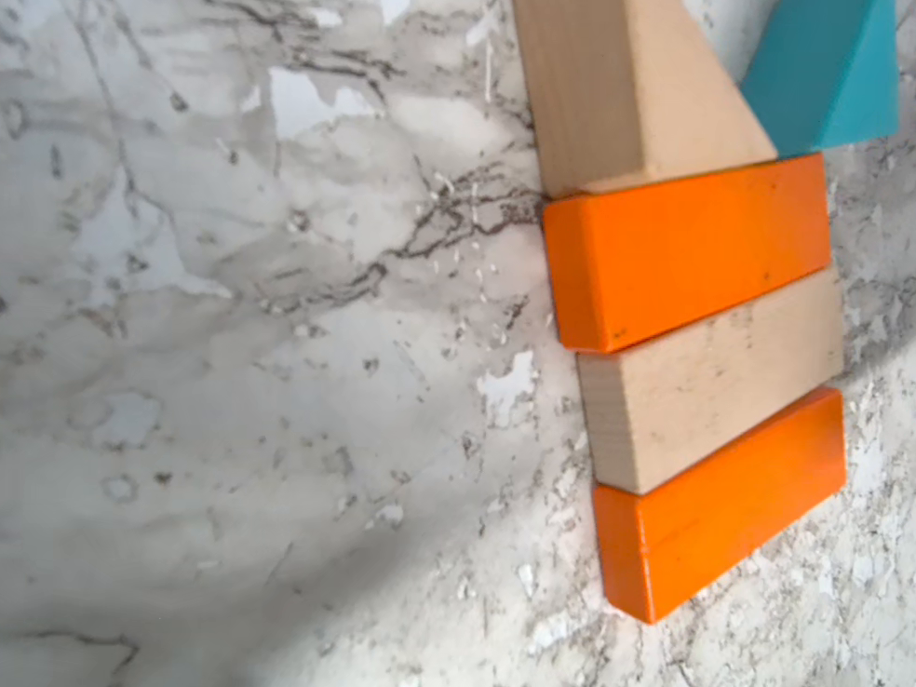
Is the width of the tan bar seen at (707, 386) above 6 centimeters? (Y/N) -> N
Which object lies further away from the lens, the tan triangle seen at (611, 54) or the tan bar seen at (707, 386)? -> The tan bar
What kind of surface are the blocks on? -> A grey and white marble-patterned surface
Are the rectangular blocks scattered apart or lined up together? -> They are lined up together in a row.
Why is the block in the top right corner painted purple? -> It isn't purple; that block is teal.
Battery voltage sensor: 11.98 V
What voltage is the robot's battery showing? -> 11.98 V
